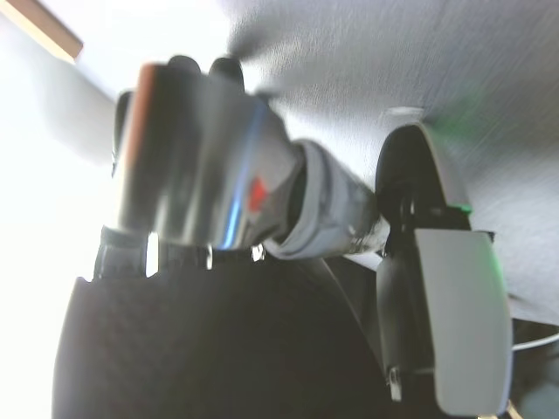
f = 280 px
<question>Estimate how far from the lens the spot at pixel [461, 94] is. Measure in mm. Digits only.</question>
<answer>96</answer>
